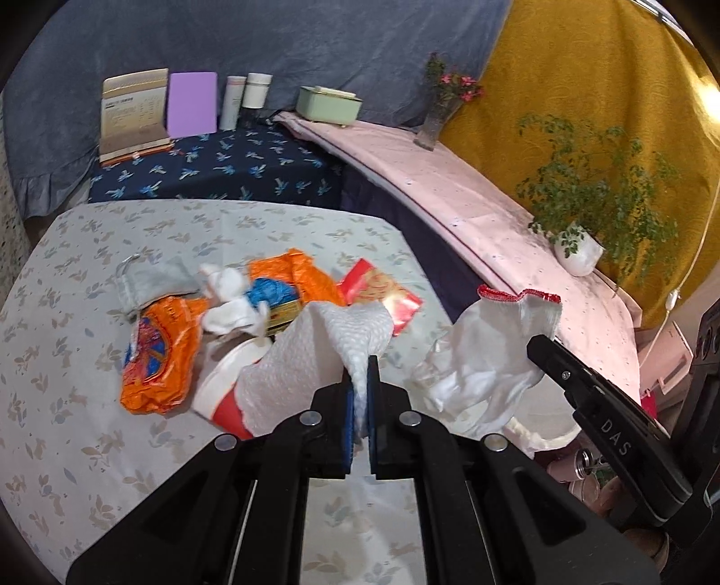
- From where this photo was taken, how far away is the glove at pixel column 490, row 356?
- The camera is 17.5 centimetres from the glove at pixel column 490, row 356.
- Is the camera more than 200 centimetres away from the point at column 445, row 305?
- No.
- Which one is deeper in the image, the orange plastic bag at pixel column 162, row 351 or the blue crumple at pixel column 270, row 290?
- The blue crumple is further.
